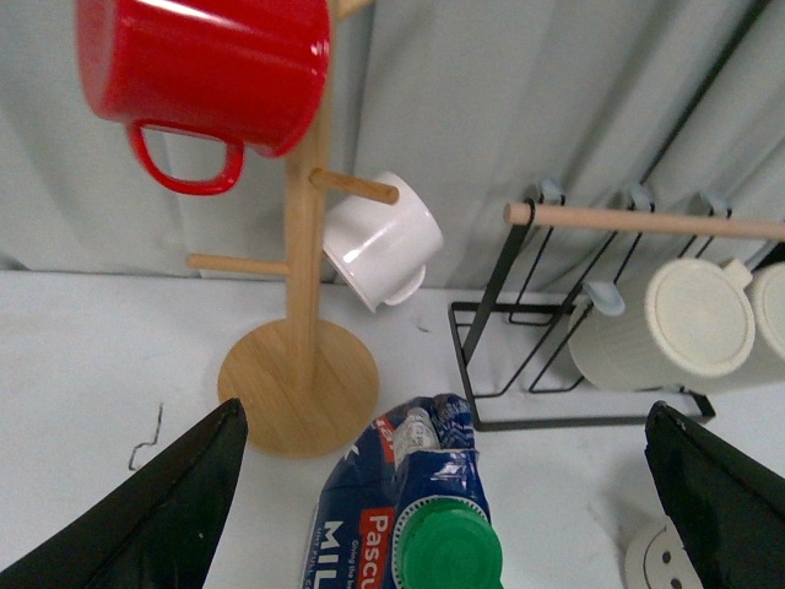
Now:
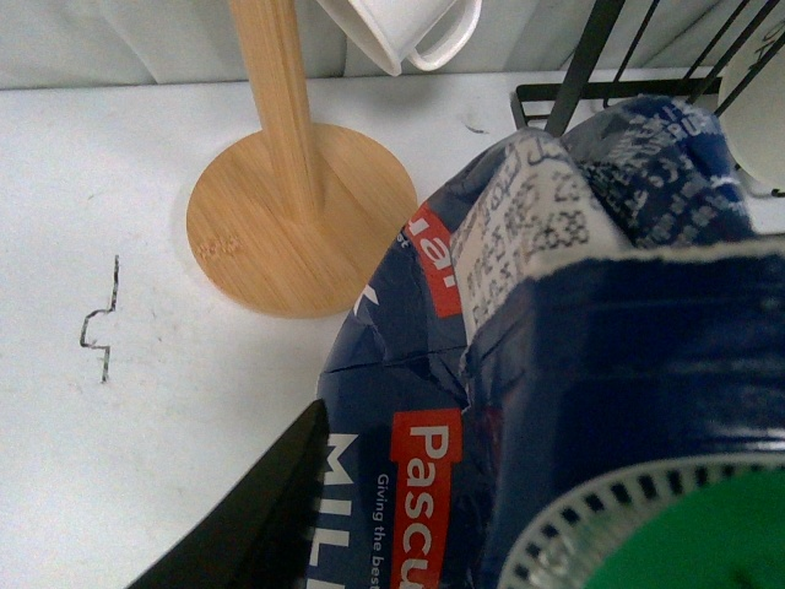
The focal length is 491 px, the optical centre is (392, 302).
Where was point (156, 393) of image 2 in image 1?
hidden
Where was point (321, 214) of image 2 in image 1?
[313, 384]
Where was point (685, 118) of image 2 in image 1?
[459, 406]
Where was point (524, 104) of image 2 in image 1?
[456, 314]
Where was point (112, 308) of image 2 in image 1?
[154, 442]
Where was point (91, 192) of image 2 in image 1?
[147, 354]
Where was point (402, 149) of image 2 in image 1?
[371, 339]
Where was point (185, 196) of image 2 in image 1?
[215, 363]
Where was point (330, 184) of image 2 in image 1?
[320, 363]
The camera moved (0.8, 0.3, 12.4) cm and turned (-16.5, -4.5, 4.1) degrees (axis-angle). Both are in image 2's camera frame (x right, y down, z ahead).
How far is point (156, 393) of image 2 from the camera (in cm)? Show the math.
Same point in image 1: hidden, so can't triangulate
Depth by eye ≈ 23.3 cm
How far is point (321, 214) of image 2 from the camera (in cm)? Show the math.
Same point in image 1: (313, 384)
Lens distortion: small
Corrected for the turn = (313, 384) rotated by (16.5, 4.5, -4.1) degrees = (354, 245)
Disparity in x = 354 - 321 = 33 px
Pixels from centre = 354 - 392 = -38 px
Depth = (focal length · move right - pixels from centre · move ahead) / disparity = (491 · 0.8 - (-38) · 12.4) / 33 = (392.8 - (-471.2)) / 33 = 864 / 33 = 26.2 cm
